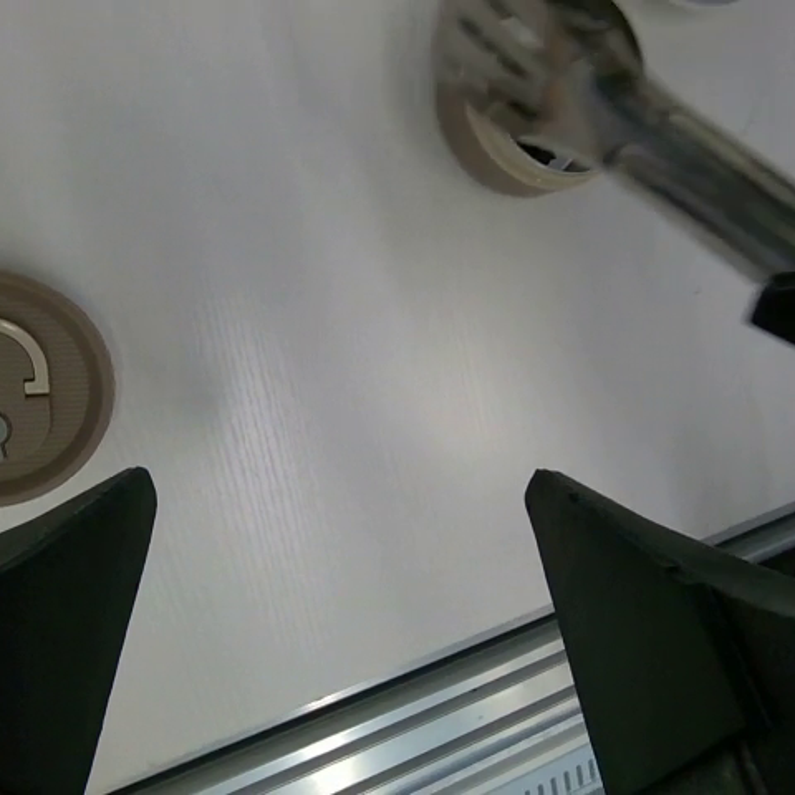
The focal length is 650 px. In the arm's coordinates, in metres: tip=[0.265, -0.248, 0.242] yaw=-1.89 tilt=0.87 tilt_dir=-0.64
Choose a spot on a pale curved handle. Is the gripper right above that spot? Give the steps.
Pale curved handle: pixel (37, 385)
Spot straight below the gripper: (207, 415)
Offset right in the picture ≈ -0.084 m
Offset up in the picture ≈ 0.016 m
Picture right, in the arm's axes = (cos(yaw), sin(yaw)) = (cos(-1.89), sin(-1.89)) = (-0.314, -0.949)
Picture up, in the arm's axes = (-sin(yaw), cos(yaw)) = (0.949, -0.314)
Move = offset right · picture right + offset up · picture up = -0.084 · (-0.314, -0.949) + 0.016 · (0.949, -0.314) = (0.042, 0.075) m
Target = tip + move = (0.265, -0.248) + (0.042, 0.075) = (0.307, -0.173) m
Length of the move = √(0.042² + 0.075²) = 0.086 m
Lined up (within 0.02 m)? 0.086 ≥ 0.02, so no
